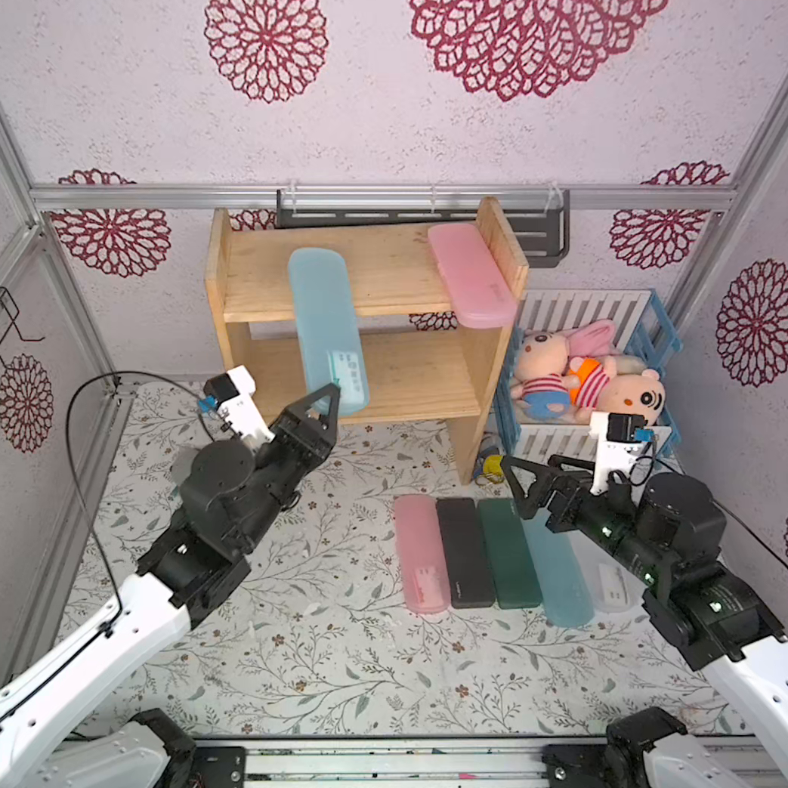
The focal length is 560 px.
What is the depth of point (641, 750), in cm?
64.4
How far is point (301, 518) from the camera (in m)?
1.02
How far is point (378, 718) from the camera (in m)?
0.81
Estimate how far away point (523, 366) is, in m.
1.08
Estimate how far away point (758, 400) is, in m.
0.94
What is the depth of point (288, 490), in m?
0.59
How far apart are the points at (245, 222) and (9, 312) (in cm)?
41.3
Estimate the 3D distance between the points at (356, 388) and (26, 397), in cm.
65.4
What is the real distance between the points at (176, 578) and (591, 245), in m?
0.95
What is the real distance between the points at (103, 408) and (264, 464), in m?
0.83
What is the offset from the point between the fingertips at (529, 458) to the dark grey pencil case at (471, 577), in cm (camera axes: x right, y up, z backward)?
-2.5, -20.8, -22.5
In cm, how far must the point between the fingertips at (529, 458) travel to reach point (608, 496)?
11.8
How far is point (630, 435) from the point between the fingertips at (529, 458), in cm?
13.9
